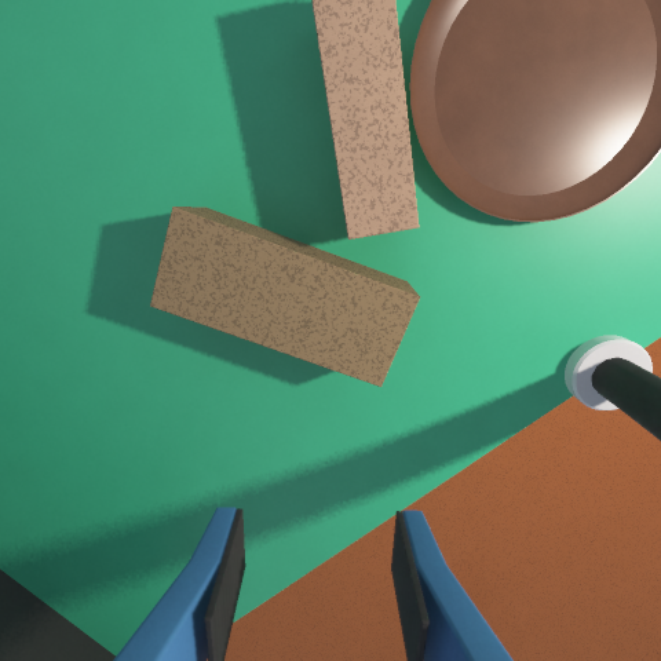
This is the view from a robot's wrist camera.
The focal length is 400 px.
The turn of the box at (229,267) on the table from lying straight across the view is 20 degrees.
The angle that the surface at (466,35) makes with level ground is 0 degrees.
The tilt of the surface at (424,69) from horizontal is 29 degrees.
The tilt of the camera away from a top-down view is 17 degrees.
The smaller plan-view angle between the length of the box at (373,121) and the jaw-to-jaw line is 79 degrees.
